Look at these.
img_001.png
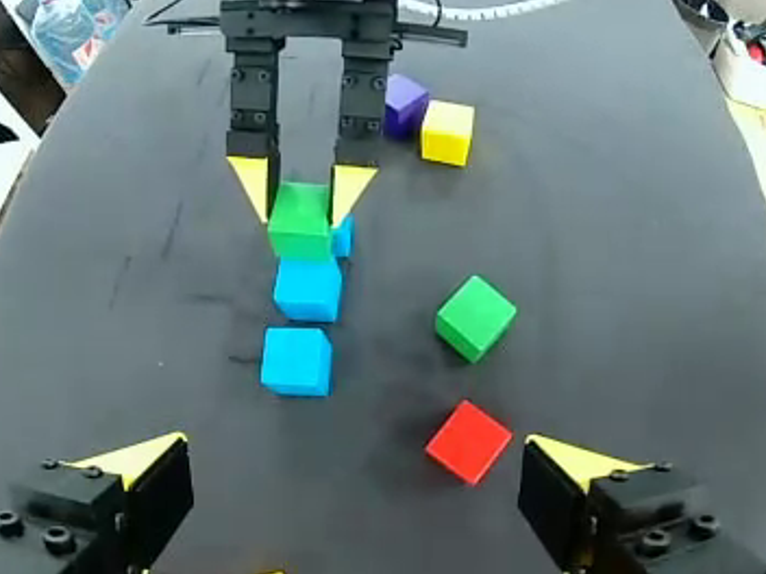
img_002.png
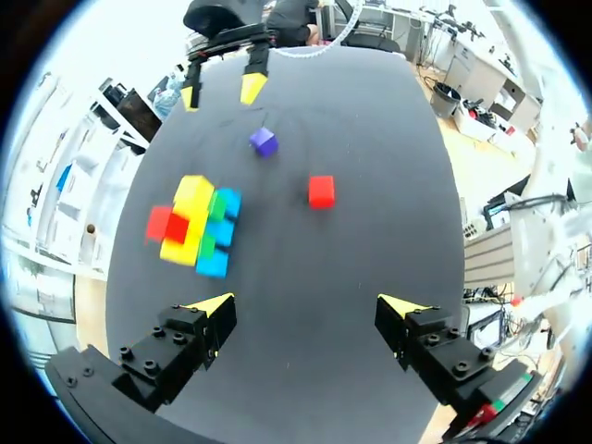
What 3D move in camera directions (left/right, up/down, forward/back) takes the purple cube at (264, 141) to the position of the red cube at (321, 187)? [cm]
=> right: 8.1 centimetres / down: 8.0 centimetres / back: 3.5 centimetres
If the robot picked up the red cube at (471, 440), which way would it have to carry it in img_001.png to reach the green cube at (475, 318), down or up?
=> up
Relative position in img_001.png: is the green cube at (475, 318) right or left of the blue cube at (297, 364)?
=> right
